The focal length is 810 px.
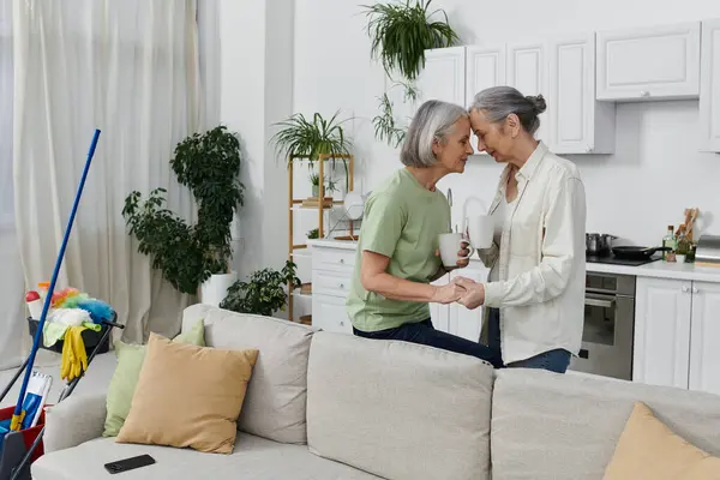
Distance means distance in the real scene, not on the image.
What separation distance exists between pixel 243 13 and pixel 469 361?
15.4 feet

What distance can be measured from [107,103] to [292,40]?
1538 mm

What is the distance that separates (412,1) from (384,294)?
12.1 ft

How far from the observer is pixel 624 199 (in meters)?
4.91

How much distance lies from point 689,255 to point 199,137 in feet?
12.4

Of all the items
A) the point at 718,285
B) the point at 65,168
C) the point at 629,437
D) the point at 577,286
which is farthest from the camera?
the point at 65,168

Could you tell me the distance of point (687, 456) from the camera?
1.86m

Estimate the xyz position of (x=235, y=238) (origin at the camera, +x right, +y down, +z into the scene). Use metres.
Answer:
(-1.01, -0.01, 6.54)

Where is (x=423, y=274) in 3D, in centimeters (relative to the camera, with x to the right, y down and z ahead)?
(20, 11, 262)

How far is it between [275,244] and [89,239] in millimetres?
1410

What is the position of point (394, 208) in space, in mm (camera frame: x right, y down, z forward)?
(107, -100, 2533)

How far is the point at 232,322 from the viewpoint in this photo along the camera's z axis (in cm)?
304

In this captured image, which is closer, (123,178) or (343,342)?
(343,342)

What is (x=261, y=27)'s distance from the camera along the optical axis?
6.28 meters

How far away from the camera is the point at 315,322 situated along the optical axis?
18.7 ft

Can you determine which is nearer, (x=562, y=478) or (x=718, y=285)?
(x=562, y=478)

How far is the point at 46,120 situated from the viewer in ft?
18.1

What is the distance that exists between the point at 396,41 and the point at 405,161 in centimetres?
305

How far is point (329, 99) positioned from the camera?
629cm

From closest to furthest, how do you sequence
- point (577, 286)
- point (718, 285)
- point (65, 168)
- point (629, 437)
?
1. point (629, 437)
2. point (577, 286)
3. point (718, 285)
4. point (65, 168)

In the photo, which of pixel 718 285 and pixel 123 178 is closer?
pixel 718 285

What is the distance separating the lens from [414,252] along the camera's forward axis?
2590 millimetres

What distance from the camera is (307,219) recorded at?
6402mm
